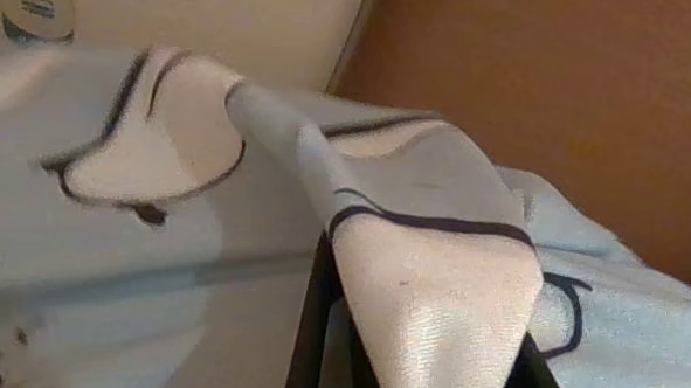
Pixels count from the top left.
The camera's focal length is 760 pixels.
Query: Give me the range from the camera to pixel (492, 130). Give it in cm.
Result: Looks like 65.5 cm.
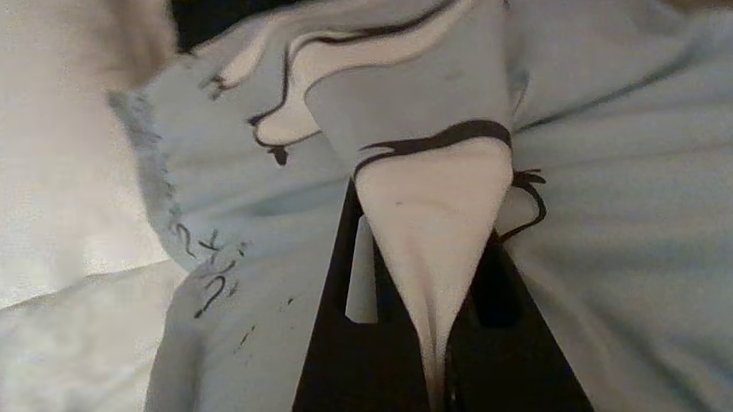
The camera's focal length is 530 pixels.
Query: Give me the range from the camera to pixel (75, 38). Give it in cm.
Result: Looks like 67.5 cm.
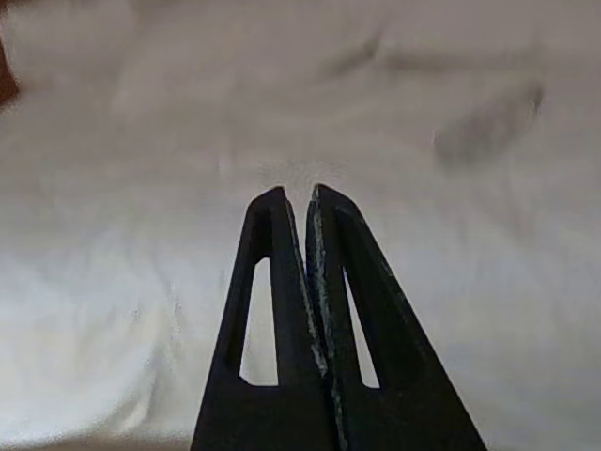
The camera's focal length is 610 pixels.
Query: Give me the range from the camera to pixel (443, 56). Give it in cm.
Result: Looks like 108.7 cm.
